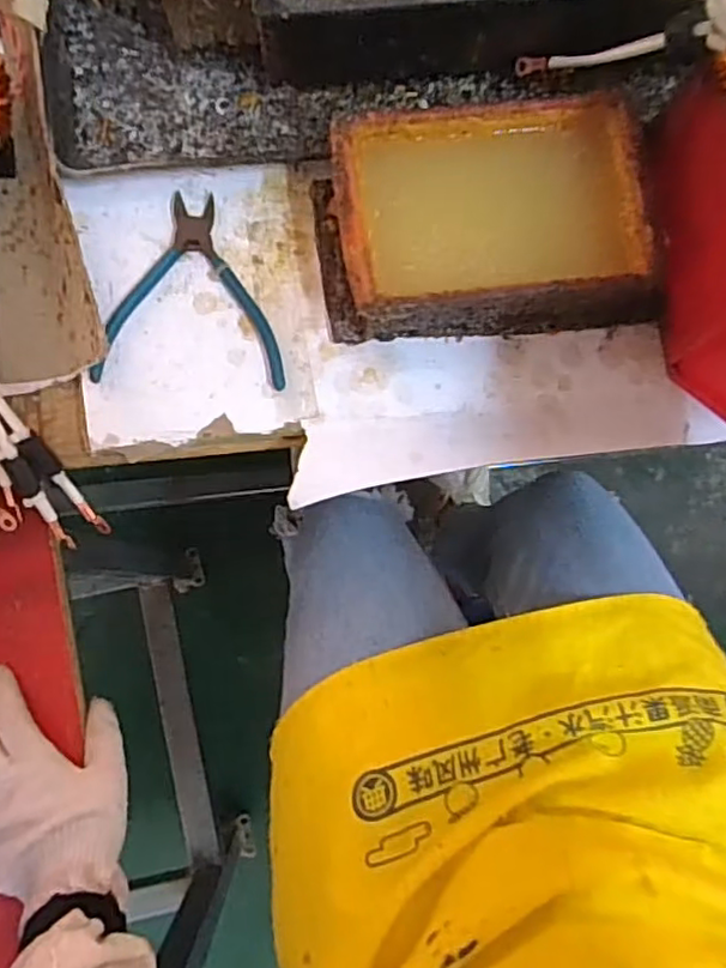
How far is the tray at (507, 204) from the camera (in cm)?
48.1
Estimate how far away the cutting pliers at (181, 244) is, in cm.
49.6
